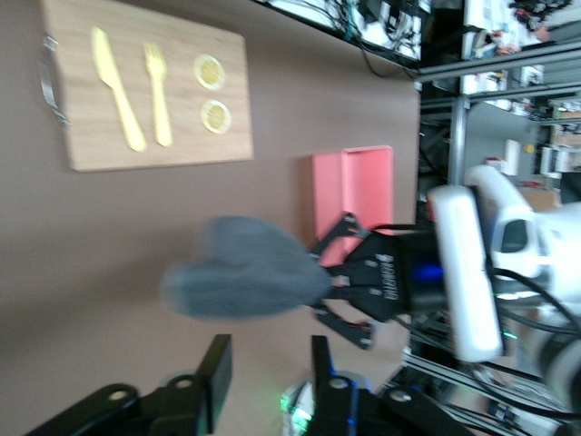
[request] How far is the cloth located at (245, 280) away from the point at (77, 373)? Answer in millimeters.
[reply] 428 millimeters
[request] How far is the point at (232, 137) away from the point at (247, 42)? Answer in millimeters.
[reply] 198 millimeters
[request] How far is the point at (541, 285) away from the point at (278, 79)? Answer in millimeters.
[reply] 665 millimeters
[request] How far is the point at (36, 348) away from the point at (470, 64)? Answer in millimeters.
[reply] 1363 millimeters
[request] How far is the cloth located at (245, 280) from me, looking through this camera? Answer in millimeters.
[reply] 304 millimeters
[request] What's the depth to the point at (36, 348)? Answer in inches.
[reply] 19.8 inches
